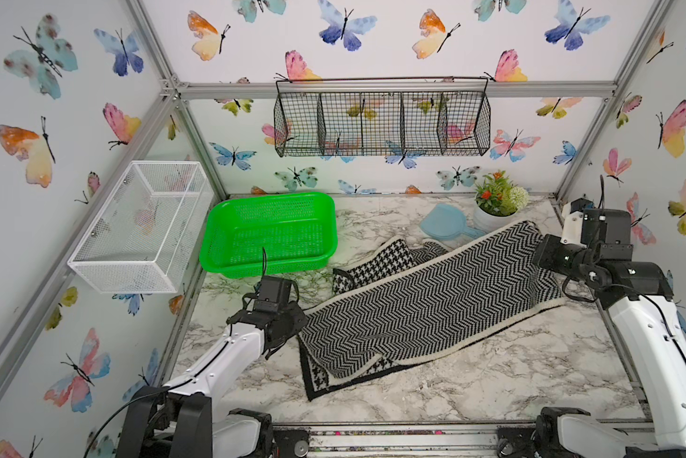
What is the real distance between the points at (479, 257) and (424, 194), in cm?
44.2
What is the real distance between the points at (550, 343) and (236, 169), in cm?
106.9
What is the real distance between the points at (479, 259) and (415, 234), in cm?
29.3
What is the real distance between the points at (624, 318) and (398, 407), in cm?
52.0
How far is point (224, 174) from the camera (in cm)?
119.3
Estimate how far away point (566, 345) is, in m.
0.900
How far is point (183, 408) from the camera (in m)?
0.420
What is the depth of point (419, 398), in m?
0.822
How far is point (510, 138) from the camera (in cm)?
110.6
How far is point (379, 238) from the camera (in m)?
1.121
